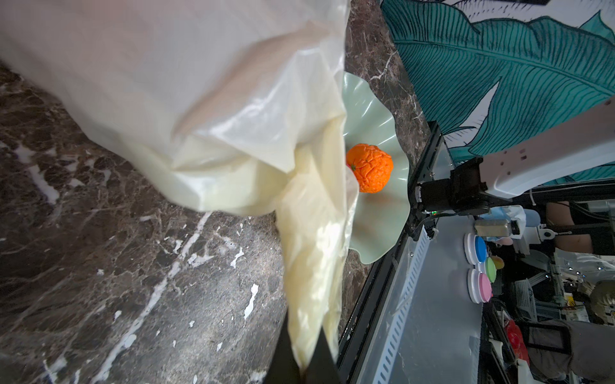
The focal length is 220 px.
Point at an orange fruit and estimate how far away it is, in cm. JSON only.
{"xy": [370, 163], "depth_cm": 28.7}
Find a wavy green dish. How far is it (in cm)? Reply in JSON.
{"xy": [383, 208], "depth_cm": 32.7}
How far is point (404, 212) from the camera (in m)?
0.317
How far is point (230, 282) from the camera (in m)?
0.207
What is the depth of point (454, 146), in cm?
68.4
